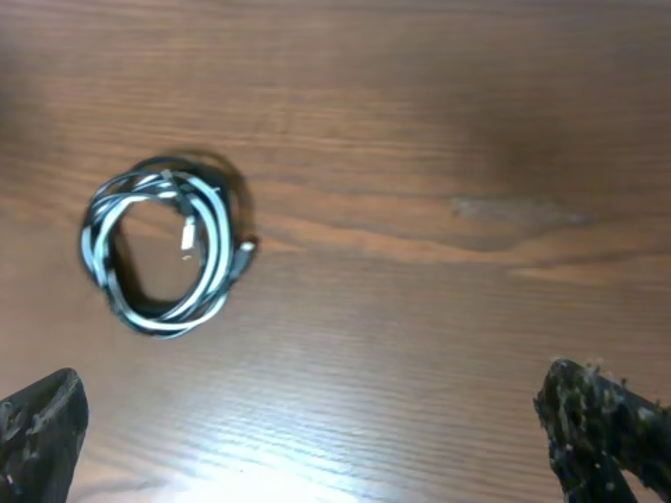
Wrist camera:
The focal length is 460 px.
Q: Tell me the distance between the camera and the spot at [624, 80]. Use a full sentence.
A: From the viewpoint of this photo, the spot at [624, 80] is 32.0 cm away.
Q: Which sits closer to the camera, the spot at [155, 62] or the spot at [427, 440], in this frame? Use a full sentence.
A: Measured from the camera, the closer of the spot at [155, 62] and the spot at [427, 440] is the spot at [427, 440].
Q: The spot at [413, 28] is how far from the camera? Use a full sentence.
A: From where the picture was taken, the spot at [413, 28] is about 34.6 cm away.
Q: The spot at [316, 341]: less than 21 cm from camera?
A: No.
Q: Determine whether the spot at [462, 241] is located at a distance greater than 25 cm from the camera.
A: Yes.
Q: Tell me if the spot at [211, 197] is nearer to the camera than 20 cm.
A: No.
